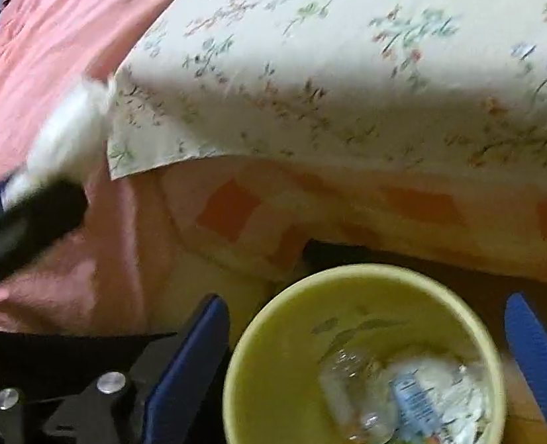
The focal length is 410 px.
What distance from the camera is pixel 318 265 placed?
51.5 centimetres

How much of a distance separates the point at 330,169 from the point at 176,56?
138mm

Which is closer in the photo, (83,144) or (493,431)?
(83,144)

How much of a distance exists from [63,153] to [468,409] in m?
0.467

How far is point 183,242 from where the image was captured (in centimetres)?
40.3

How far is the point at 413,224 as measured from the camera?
0.319 metres

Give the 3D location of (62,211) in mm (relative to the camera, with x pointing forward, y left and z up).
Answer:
(111, 64, 2)

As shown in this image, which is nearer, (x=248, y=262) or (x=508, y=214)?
(x=508, y=214)

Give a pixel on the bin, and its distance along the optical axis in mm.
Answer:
[248, 411], 325 mm

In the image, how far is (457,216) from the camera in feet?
0.864

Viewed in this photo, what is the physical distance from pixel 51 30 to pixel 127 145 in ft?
0.593

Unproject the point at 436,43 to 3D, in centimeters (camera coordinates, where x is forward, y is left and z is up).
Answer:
(15.2, -6.7, 7.7)

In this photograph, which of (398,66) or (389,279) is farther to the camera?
(389,279)

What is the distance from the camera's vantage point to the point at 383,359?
47.3 cm

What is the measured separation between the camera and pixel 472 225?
0.876 ft

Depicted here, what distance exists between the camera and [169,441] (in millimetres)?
79

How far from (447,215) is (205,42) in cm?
20.4

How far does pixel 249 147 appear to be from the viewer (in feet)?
0.927
